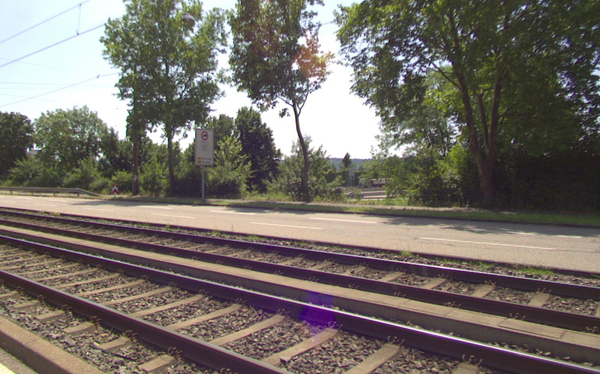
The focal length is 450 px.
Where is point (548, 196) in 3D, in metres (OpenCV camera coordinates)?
(12.65, 0.45, 24.34)

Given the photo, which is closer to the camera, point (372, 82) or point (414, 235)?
point (414, 235)

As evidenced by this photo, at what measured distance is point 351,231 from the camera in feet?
44.0

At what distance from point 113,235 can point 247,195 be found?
22.5 meters

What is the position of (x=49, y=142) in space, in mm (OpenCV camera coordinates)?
(-28158, -4869, 48766)

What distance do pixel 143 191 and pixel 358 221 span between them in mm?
27817

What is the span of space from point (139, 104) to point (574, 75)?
3038 centimetres

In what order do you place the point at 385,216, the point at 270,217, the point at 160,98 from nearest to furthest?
the point at 270,217, the point at 385,216, the point at 160,98

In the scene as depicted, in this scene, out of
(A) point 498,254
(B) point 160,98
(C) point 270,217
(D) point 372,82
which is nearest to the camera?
(A) point 498,254

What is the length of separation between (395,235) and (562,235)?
4724 mm

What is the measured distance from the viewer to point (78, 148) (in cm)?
4954

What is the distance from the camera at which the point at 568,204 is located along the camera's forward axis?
2395 centimetres

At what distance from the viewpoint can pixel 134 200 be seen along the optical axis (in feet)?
107

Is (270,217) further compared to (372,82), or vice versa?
(372,82)

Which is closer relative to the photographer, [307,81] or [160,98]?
[307,81]

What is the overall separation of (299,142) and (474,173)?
11372mm

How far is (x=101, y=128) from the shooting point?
52851 millimetres

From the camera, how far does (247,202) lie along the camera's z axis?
31.0 metres

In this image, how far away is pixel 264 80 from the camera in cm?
2899

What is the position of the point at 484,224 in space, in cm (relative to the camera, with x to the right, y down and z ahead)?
(649, 128, 1667)

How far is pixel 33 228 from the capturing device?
12614 millimetres

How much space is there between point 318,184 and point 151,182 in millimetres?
16682

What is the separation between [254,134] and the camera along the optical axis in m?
58.1
